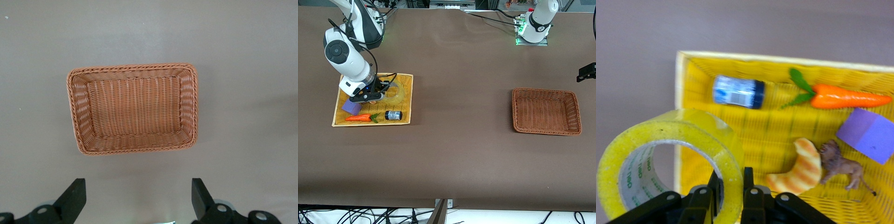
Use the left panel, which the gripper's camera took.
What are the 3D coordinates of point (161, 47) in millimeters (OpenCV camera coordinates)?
(30, -189, 516)

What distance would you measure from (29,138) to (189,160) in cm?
50.9

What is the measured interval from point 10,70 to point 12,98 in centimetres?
7.9

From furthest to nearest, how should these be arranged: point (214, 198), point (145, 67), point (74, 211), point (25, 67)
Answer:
1. point (214, 198)
2. point (25, 67)
3. point (145, 67)
4. point (74, 211)

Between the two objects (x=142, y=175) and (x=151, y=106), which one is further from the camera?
(x=142, y=175)

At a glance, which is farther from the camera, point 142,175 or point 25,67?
point 142,175

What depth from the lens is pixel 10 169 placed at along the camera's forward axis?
1.862 ft

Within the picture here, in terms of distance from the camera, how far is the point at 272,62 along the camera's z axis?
54.9 centimetres

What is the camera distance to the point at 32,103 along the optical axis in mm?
526

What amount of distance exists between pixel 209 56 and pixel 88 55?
1.149ft

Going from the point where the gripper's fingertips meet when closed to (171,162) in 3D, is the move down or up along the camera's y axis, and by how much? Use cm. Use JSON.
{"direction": "down", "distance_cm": 10.0}

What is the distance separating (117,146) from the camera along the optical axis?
528 millimetres

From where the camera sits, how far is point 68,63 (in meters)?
0.51

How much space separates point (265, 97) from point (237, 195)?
362 millimetres

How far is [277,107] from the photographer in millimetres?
584

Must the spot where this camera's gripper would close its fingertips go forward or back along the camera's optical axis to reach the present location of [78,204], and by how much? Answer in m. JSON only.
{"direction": "back", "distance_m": 0.030}

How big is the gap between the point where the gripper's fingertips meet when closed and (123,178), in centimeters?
47.1

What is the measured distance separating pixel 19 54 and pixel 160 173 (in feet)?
1.80

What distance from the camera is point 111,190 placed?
0.61 m

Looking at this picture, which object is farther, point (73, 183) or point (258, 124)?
point (258, 124)

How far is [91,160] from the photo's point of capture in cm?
58.0

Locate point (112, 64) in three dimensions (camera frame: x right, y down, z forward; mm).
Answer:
(-108, -143, 517)

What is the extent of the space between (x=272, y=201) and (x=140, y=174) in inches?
20.11

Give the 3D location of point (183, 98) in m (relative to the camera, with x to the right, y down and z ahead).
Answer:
(0.099, -0.047, 0.539)

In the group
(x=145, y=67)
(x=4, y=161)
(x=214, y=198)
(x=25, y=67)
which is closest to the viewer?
(x=145, y=67)

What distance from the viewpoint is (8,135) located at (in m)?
0.54

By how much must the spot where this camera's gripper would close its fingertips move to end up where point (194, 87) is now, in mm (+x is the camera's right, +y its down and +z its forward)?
(128, -133, 324)
